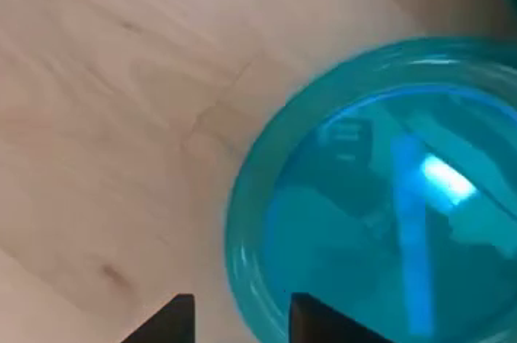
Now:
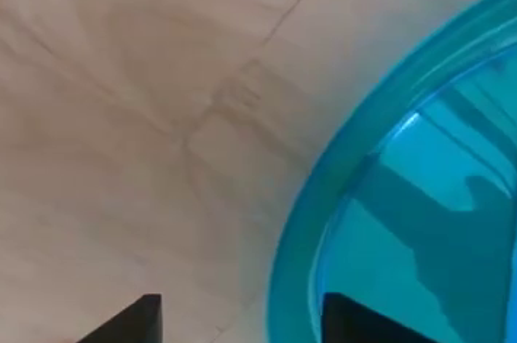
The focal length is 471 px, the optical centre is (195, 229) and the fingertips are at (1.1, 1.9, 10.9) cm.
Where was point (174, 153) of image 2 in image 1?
[176, 148]
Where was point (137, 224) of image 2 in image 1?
[153, 190]
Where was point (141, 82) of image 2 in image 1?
[161, 110]
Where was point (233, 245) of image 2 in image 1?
[205, 207]
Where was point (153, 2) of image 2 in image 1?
[169, 70]
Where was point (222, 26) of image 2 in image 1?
[202, 82]
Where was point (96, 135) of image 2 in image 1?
[136, 137]
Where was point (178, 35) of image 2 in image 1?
[180, 86]
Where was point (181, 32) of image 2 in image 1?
[182, 85]
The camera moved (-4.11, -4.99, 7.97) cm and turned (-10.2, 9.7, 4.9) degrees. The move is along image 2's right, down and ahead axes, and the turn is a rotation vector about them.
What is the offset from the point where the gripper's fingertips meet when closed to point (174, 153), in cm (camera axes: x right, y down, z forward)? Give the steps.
In image 1: (176, 148)
Lens distortion: small
Corrected for the turn = (176, 148) rotated by (10.2, -9.7, -4.9) degrees = (81, 60)
Shift in x = 81 − 174 = -93 px
Pixels from centre = 81 − 195 = -114 px
Depth = (focal length × move right − pixels from centre × move ahead) / shift = (471 × (-4.11) − (-114) × 7.97) / (-93) = (-1935.81 − (-908.58)) / (-93) = -1027.23 / (-93) = 11.0 cm
Right of the camera = (x − centre x) × depth / focal length = (174 − 195) × 11.0 / 471 = -0.5 cm
Down from the camera = (y − centre y) × depth / focal length = (153 − 229) × 11.0 / 471 = -1.8 cm
From the fingertips = (right, down, depth) − fingertips = (-0.5, -1.8, 11.0) − (1.1, 1.9, 10.9) = (-1.6, -3.7, 0.1) cm
Between the fingers? no
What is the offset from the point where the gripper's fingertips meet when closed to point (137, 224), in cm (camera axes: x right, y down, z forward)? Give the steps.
In image 1: (153, 190)
Lens distortion: small
Corrected for the turn = (153, 190) rotated by (10.2, -9.7, -4.9) degrees = (61, 108)
Shift in y = 108 − 224 = -116 px
Pixels from centre = 108 − 229 = -121 px
Depth = (focal length × move down − pixels from centre × move ahead) / shift = (471 × (-4.99) − (-121) × 7.97) / (-116) = (-2350.29 − (-964.37)) / (-116) = -1385.92 / (-116) = 11.9 cm
Right of the camera = (x − centre x) × depth / focal length = (137 − 195) × 11.9 / 471 = -1.5 cm
Down from the camera = (y − centre y) × depth / focal length = (224 − 229) × 11.9 / 471 = -0.1 cm
From the fingertips = (right, down, depth) − fingertips = (-1.5, -0.1, 11.9) − (1.1, 1.9, 10.9) = (-2.6, -2.0, 1.0) cm
Between the fingers? no
